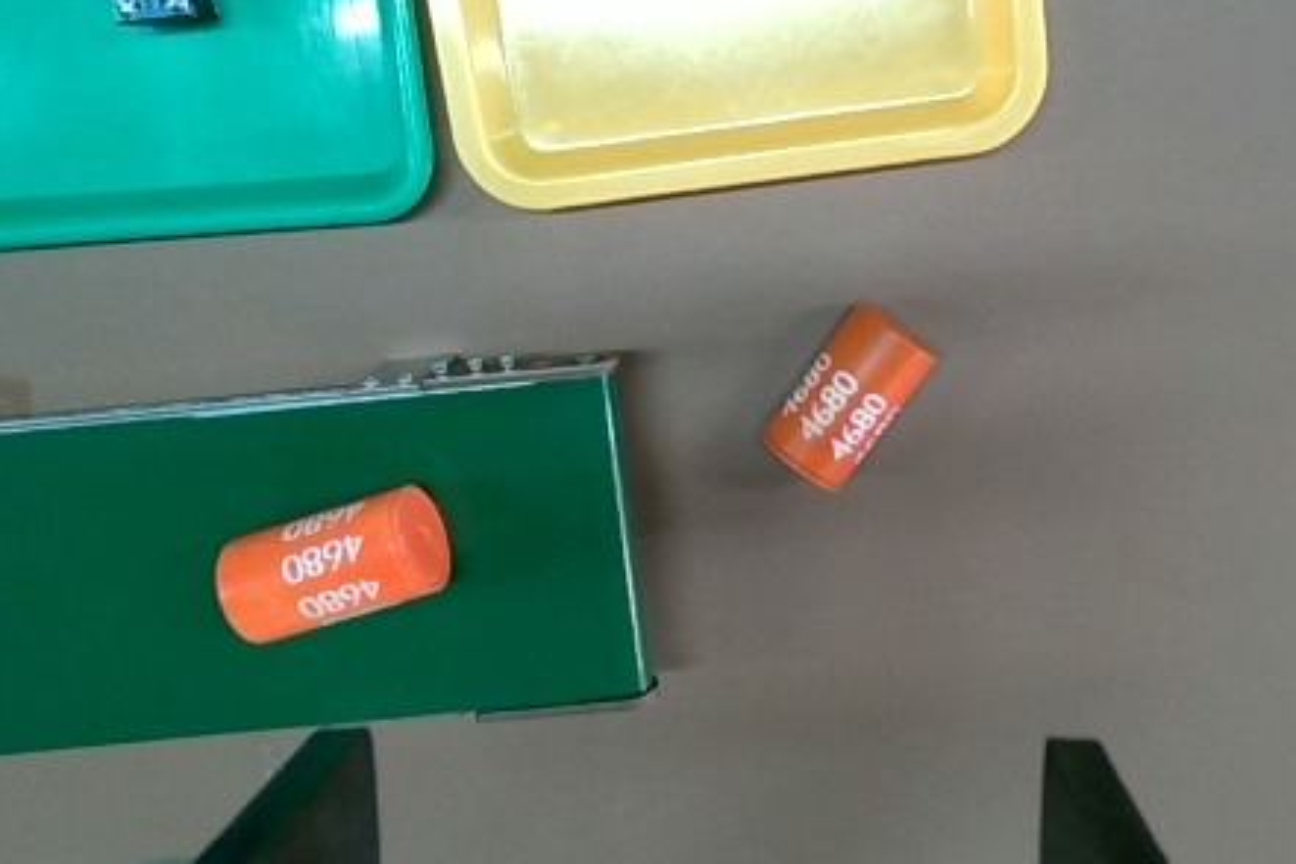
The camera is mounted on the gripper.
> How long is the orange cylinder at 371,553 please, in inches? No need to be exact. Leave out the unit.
4
